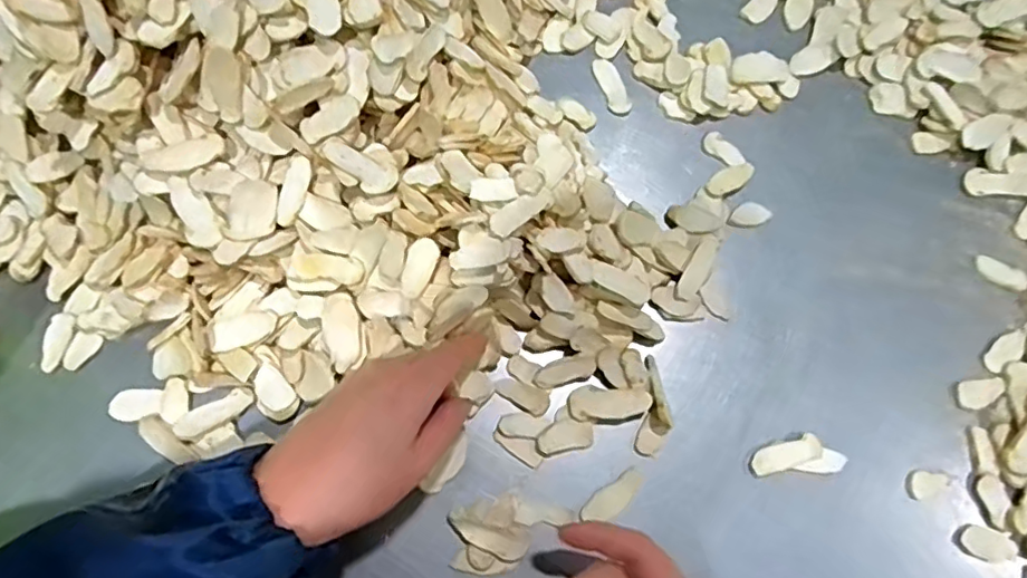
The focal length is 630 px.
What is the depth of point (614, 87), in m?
0.455
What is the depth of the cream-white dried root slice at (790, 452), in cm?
38.9
